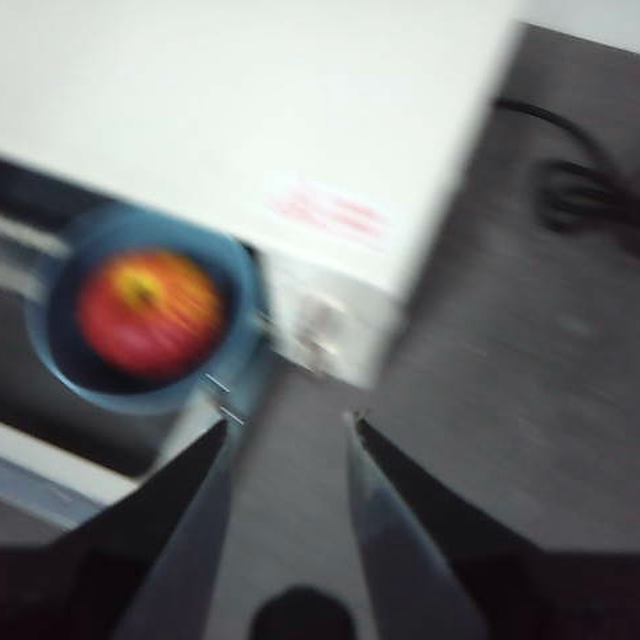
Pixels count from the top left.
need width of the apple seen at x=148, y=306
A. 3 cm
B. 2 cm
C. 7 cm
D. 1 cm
C
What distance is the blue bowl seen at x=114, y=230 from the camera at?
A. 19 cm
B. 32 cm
B
